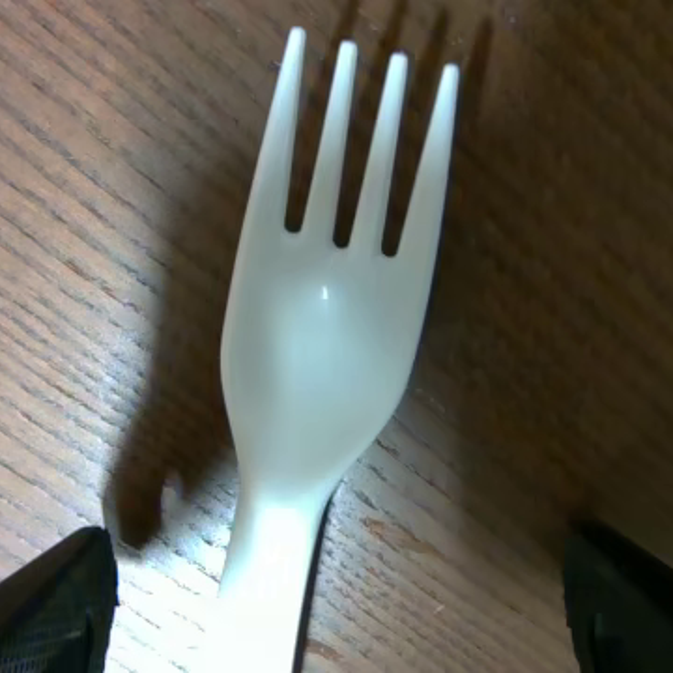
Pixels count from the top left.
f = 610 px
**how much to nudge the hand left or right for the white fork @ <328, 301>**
0.3 centimetres to the left

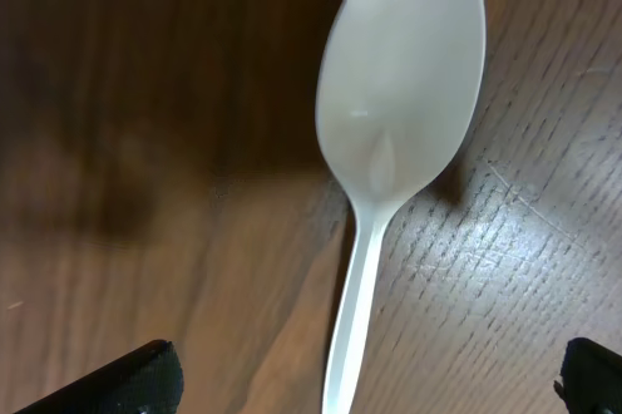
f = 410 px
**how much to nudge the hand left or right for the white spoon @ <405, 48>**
0.9 centimetres to the right

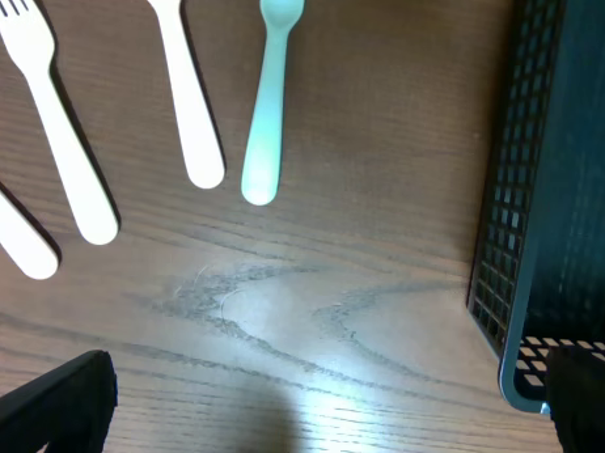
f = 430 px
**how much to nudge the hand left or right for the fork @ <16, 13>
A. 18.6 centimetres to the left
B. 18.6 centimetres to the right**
A

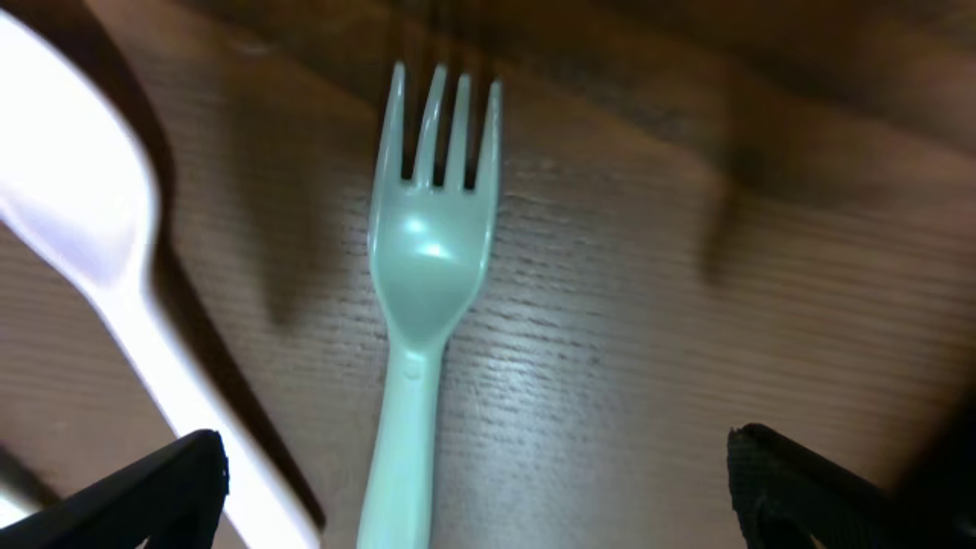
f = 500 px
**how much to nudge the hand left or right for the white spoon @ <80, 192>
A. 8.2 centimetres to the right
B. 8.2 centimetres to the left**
B

